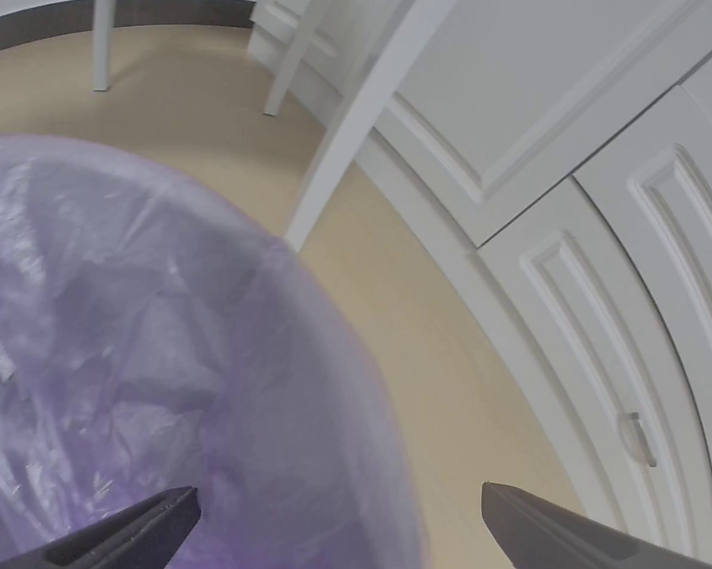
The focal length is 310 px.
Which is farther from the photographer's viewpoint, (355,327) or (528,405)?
(528,405)

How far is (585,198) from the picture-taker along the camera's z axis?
349 millimetres

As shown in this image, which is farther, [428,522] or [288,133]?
[288,133]

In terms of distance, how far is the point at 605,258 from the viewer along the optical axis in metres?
0.349

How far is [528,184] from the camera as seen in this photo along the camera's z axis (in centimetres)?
39.8

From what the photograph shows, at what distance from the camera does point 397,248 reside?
526mm

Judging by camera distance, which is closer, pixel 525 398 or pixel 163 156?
pixel 163 156

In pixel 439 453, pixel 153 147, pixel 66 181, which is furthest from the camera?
pixel 153 147

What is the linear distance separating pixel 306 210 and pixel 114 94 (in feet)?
1.555

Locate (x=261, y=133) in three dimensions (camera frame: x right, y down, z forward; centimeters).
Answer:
(-16.6, -28.0, 52.8)

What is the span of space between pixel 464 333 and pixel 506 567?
1.204ft

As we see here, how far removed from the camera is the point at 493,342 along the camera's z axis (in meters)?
0.516

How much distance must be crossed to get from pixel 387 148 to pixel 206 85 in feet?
1.291

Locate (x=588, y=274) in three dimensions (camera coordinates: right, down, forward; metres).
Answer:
(0.319, -0.024, 0.371)

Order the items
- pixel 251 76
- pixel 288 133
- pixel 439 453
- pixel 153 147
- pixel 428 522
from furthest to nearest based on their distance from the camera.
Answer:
1. pixel 251 76
2. pixel 288 133
3. pixel 153 147
4. pixel 439 453
5. pixel 428 522

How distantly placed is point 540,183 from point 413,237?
237 mm

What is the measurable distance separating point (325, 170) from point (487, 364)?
399mm

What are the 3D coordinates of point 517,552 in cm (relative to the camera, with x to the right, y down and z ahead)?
(4.6, 7.1, 5.9)

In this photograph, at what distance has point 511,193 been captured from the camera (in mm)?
420

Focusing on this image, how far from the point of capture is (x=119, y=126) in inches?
15.19

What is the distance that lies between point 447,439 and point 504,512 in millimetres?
337

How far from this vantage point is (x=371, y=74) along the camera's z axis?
213 millimetres

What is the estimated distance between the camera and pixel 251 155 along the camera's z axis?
48.1 cm
